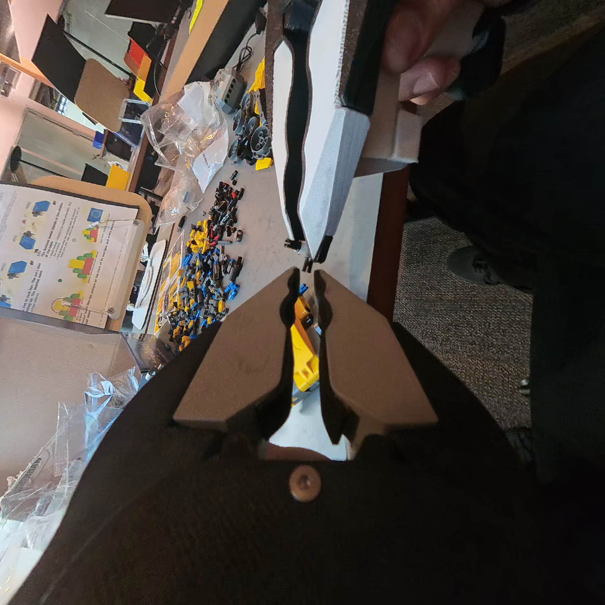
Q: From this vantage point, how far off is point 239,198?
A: about 359 millimetres
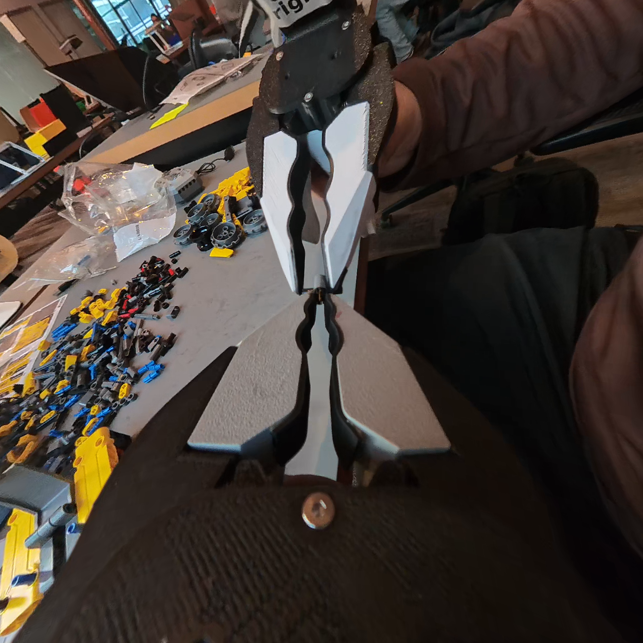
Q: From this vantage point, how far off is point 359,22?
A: about 148 millimetres
